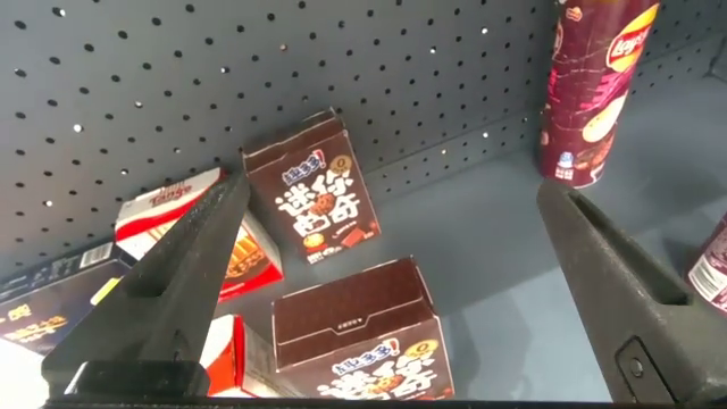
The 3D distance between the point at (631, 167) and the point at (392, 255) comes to 11.2 in.
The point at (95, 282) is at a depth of 14.0 in.
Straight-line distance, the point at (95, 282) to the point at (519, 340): 15.6 in.
